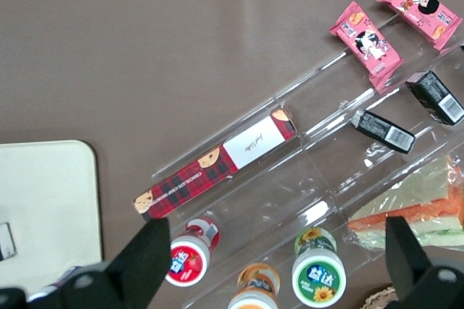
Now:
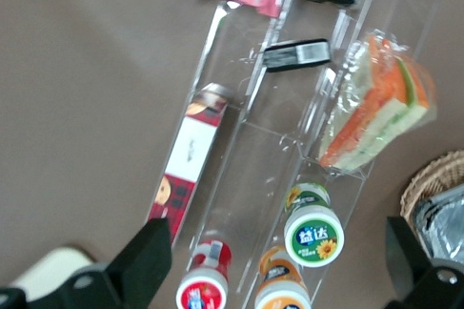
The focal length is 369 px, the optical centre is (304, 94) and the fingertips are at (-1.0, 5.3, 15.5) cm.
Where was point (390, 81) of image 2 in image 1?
[458, 202]
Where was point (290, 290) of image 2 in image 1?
[270, 306]
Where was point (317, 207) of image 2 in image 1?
[336, 257]
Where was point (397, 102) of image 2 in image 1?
[457, 222]
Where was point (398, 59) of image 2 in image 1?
out of view
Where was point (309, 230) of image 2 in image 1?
[321, 270]
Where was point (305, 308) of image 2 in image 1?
out of view
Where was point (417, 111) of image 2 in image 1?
out of view
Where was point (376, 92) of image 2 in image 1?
[446, 203]
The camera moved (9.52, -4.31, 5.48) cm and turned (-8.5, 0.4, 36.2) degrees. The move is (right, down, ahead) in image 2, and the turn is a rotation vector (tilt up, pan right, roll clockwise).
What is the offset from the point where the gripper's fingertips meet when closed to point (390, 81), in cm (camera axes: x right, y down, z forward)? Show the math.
Same point in image 1: (458, 202)
Lens distortion: small
Corrected for the turn = (458, 202) rotated by (8.5, -0.4, -36.2) degrees = (470, 40)
Shift in x = 470 - 390 = 80 px
Pixels from centre = 470 - 304 = 166 px
Depth = (focal length × move right - pixels from centre × move ahead) / shift = (369 × 9.52 - 166 × 5.48) / 80 = (3512.88 - 909.68) / 80 = 2603.2 / 80 = 32.5 cm
Right of the camera = (x - centre x) × depth / focal length = (390 - 304) × 32.5 / 369 = 7.6 cm
Down from the camera = (y - centre y) × depth / focal length = (81 - 94) × 32.5 / 369 = -1.1 cm
Offset = (right, down, depth) - fingertips = (7.6, -1.1, 32.5) - (-1.0, 5.3, 15.5) = (8.6, -6.4, 17.0) cm
Between the fingers? no
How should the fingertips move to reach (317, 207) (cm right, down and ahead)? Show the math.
Same point in image 1: (336, 257)
Lens distortion: small
Corrected for the turn = (336, 257) rotated by (8.5, -0.4, -36.2) degrees = (402, 152)
Shift in x = 402 - 317 = 85 px
Pixels from centre = 402 - 304 = 98 px
Depth = (focal length × move right - pixels from centre × move ahead) / shift = (369 × 9.52 - 98 × 5.48) / 85 = (3512.88 - 537.04) / 85 = 2975.84 / 85 = 35.0 cm
Right of the camera = (x - centre x) × depth / focal length = (317 - 304) × 35.0 / 369 = 1.2 cm
Down from the camera = (y - centre y) × depth / focal length = (207 - 94) × 35.0 / 369 = 10.7 cm
Offset = (right, down, depth) - fingertips = (1.2, 10.7, 35.0) - (-1.0, 5.3, 15.5) = (2.2, 5.4, 19.5) cm
Between the fingers? no
